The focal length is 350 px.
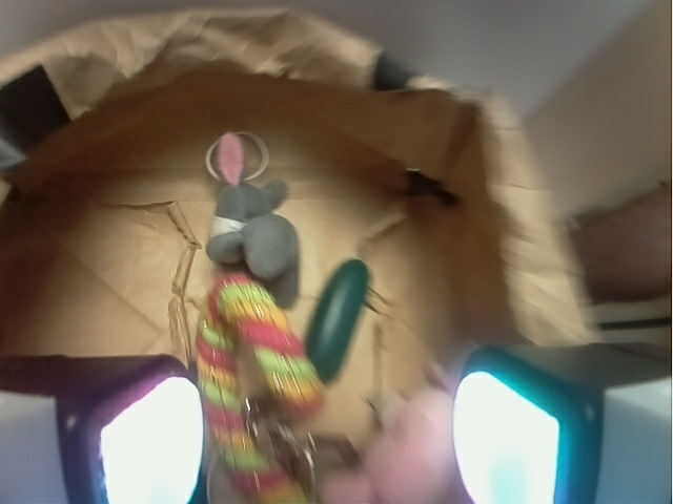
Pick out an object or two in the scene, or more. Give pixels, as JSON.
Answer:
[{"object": "crumpled brown paper basin", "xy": [505, 209]}]

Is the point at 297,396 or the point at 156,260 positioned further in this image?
the point at 156,260

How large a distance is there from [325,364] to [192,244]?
9.8 cm

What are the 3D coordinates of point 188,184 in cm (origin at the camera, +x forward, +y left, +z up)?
(20.1, 7.7, 4.3)

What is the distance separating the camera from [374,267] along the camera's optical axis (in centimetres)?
21.1

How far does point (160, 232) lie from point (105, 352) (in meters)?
0.068

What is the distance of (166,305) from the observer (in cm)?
18.0

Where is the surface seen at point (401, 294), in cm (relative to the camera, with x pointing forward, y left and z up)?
(20.7, -4.9, -2.2)

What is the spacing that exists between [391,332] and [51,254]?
19.0cm

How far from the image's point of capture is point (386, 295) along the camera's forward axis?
0.207 metres

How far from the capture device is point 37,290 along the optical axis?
0.167 meters

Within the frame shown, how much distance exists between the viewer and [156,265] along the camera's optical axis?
186mm

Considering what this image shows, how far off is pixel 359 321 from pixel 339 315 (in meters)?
0.015

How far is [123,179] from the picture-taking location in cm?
19.2

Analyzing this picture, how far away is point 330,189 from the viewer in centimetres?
21.8

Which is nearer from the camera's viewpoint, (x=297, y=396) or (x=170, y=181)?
(x=297, y=396)

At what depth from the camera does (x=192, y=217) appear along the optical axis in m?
0.198
